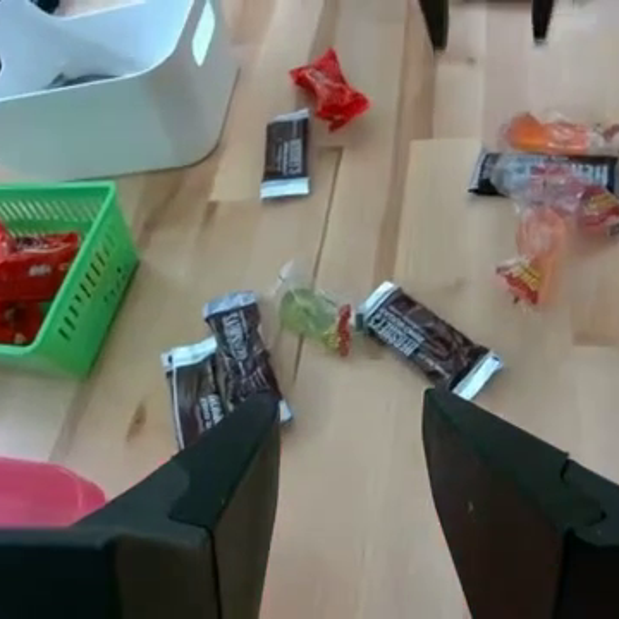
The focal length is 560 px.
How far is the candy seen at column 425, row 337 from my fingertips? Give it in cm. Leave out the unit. 16.9
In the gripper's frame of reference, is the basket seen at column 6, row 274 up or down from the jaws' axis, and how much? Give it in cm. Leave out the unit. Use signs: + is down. 2.8
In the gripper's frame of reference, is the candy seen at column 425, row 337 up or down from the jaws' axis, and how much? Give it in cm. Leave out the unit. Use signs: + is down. 4.8
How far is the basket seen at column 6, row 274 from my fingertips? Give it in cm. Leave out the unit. 26.4
